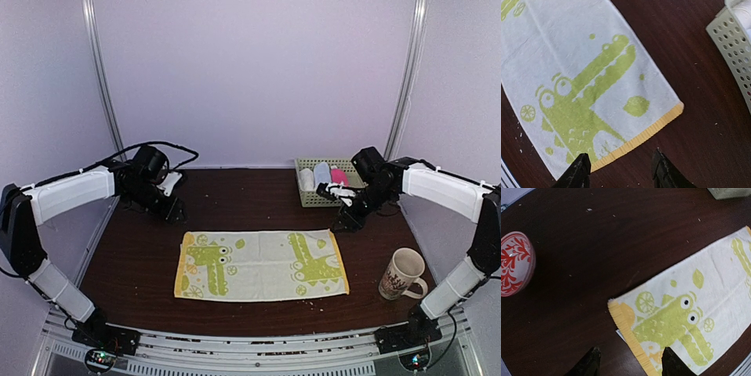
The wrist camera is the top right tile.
How far is the basket located at 737,48 displaced sideways from the gripper fingers?
a) 16.9 cm to the right
b) 16.9 cm to the left
a
Up or down, and how much, to bring the fingers in line with the basket located at 737,48 in the wrist camera picture?
a) 6.0 cm down
b) 6.0 cm up
b
how far do I still have to push forward to be even with the basket located at 737,48
a) 11.0 cm
b) 23.5 cm
c) 5.2 cm
d) 50.1 cm
a
